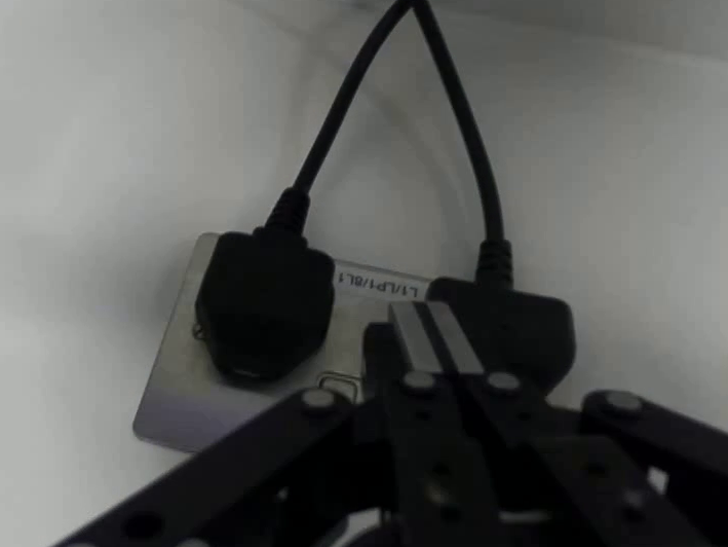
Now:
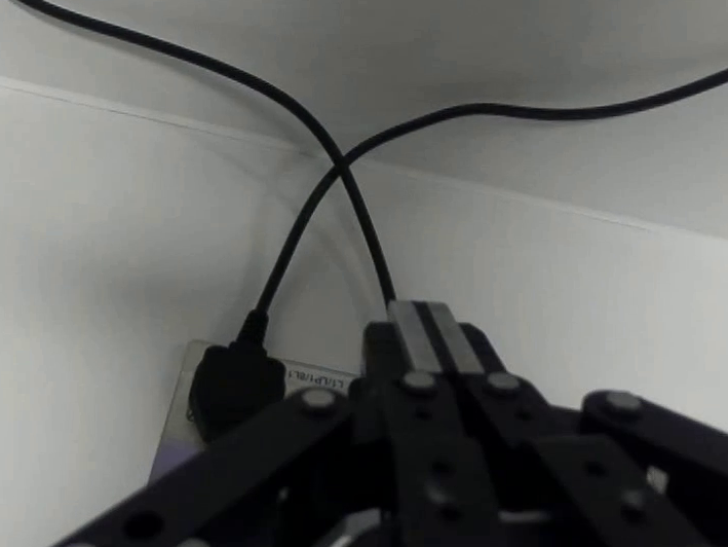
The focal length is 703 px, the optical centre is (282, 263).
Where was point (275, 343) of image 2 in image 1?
[319, 232]
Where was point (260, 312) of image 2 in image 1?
[298, 191]
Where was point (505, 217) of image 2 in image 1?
[637, 77]
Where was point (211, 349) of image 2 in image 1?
[225, 238]
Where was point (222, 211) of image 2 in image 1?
[249, 73]
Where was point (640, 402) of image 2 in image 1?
on the gripper
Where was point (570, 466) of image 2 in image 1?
on the gripper
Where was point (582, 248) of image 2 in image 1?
out of view
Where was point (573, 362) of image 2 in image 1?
out of view
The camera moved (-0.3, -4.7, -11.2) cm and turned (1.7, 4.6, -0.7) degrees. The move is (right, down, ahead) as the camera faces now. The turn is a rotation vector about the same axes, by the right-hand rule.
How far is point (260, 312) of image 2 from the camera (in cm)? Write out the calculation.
Match in image 1: (298, 191)
Lens distortion: small
Corrected for the turn = (298, 191) rotated by (-1.7, -4.6, 0.7) degrees = (242, 212)
Shift in y = 212 - 312 = -100 px
Pixels from centre = 212 - 263 = -51 px
Depth = (focal length * move down - pixels from centre * move ahead) / shift = (703 * (-4.7) - (-51) * (-11.2)) / (-100) = (-3304.1 - 571.2) / (-100) = -3875.3 / (-100) = 38.8 cm
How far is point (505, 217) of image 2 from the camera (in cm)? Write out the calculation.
Match in image 1: (637, 77)
Lens distortion: small
Corrected for the turn = (637, 77) rotated by (-1.7, -4.6, 0.7) degrees = (569, 109)
Shift in y = 109 - 217 = -108 px
Pixels from centre = 109 - 263 = -154 px
Depth = (focal length * move down - pixels from centre * move ahead) / shift = (703 * (-4.7) - (-154) * (-11.2)) / (-108) = (-3304.1 - 1724.8) / (-108) = -5028.9 / (-108) = 46.6 cm
